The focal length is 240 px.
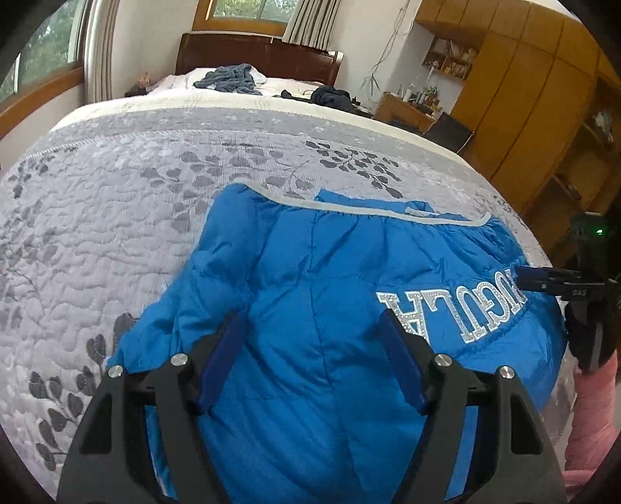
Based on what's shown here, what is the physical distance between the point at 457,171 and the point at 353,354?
0.70 meters

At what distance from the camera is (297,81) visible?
78.27 inches

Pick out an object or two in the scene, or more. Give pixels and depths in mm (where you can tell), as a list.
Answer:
- pink sleeve (594, 407)
- blue padded jacket (311, 271): 143 mm
- grey leaf-patterned quilt (97, 217)
- wooden headboard (256, 54): 1797 mm

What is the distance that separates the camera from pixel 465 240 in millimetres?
226

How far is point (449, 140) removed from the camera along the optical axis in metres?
1.61

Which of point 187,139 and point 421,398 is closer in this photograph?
point 421,398

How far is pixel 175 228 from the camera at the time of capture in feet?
0.62

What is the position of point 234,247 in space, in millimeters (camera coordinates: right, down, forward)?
(-42, -4, 124)

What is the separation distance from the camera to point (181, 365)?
0.211 feet

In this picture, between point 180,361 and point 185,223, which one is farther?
point 185,223

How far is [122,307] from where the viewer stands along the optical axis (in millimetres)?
129

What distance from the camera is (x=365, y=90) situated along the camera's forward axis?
7.957ft

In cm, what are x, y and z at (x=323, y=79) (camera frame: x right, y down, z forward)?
(11.7, -198.8, 216.2)

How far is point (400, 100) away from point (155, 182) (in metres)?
2.90

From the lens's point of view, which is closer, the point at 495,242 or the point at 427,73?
the point at 495,242

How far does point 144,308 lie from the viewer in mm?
136

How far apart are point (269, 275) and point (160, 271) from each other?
0.10m

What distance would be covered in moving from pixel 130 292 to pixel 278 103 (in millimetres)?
577
